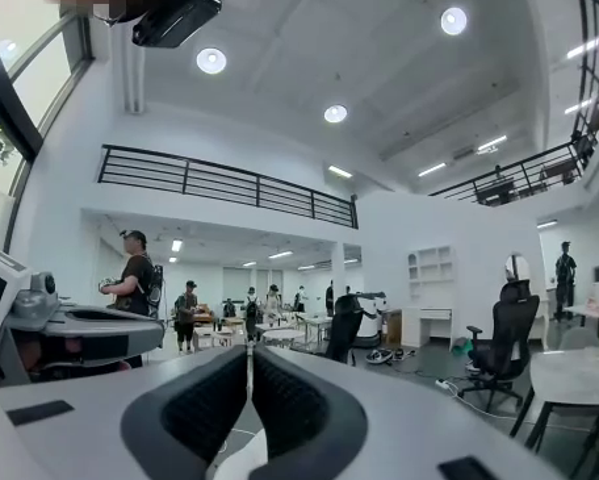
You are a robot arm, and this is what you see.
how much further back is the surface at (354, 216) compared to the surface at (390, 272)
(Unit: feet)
3.7 feet

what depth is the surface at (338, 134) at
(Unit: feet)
20.2 feet

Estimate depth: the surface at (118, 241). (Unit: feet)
13.1 feet

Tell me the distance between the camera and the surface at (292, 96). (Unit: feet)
15.6 feet

